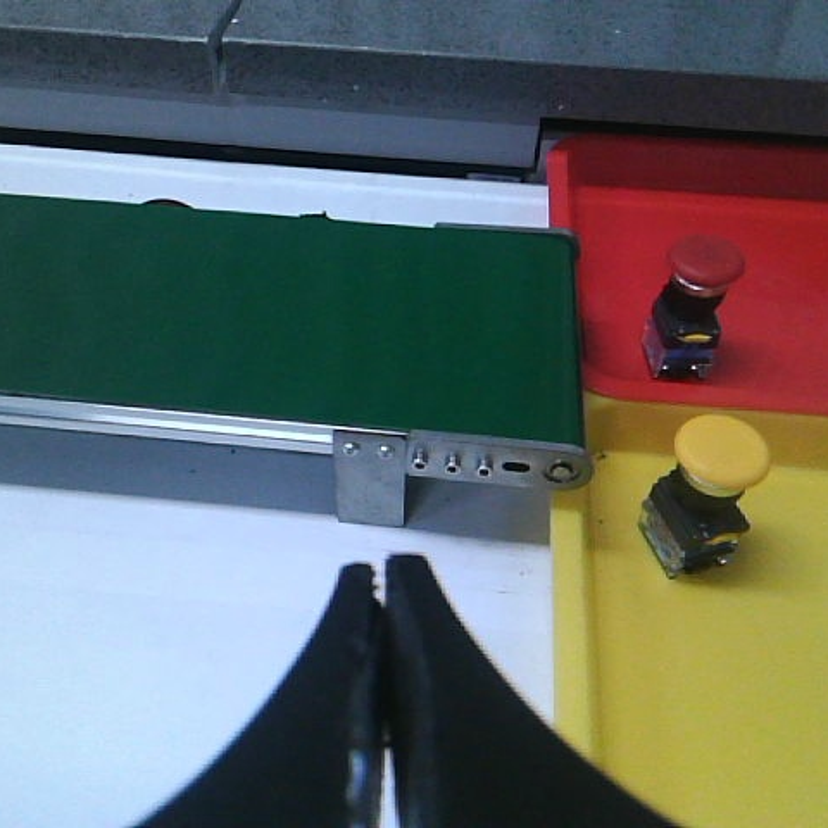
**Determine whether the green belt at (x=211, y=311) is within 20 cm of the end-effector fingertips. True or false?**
false

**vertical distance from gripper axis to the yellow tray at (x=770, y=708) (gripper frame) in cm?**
17.5 down

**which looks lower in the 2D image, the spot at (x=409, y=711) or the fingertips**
the spot at (x=409, y=711)

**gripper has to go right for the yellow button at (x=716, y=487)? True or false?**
true

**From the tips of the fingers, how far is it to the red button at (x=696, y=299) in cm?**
37.1

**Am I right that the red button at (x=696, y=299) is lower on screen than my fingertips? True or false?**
false

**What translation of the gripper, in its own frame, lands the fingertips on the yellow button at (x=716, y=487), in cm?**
13.3 right / 8.6 down / 21.3 forward

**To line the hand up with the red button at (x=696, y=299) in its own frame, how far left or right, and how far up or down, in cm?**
16.0 right / 3.8 down

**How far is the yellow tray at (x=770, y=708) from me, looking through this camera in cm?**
35.4

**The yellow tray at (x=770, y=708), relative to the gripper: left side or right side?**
right

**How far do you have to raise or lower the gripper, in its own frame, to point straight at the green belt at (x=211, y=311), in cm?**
3.9 down

